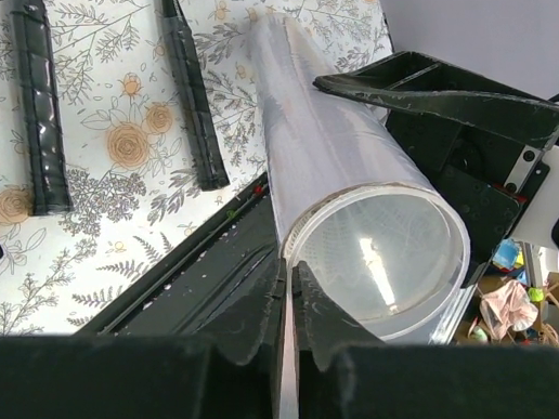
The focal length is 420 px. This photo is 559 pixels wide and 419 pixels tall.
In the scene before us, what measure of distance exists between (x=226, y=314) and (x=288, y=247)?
0.052m

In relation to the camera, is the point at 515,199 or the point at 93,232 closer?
the point at 515,199

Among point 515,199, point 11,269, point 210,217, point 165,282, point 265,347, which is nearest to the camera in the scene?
point 265,347

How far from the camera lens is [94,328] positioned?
37.4cm

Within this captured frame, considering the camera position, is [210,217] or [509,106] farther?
[210,217]

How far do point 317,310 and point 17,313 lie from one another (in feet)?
1.054

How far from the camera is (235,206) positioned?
0.481 m

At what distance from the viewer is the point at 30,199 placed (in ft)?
1.092

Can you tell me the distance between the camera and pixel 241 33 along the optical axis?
0.472 metres

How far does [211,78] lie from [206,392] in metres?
0.447

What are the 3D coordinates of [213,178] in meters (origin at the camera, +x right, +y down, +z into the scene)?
(-0.065, -0.031, 0.427)

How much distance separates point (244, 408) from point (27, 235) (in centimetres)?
34.0

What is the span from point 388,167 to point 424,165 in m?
0.123

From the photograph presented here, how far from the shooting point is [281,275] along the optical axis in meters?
0.123

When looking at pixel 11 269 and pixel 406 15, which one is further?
pixel 406 15

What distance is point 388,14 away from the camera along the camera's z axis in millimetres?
722

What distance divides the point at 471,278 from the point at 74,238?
12.09 inches

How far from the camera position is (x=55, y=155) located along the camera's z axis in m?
0.323

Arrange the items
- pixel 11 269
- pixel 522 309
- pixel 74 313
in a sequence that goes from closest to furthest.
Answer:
1. pixel 11 269
2. pixel 74 313
3. pixel 522 309

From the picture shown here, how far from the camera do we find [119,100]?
0.379m

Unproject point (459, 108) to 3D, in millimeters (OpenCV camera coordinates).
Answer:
(93, -52, 214)

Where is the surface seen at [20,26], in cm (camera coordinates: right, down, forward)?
(-18.5, -13.1, 30.6)

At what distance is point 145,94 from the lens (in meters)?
0.396
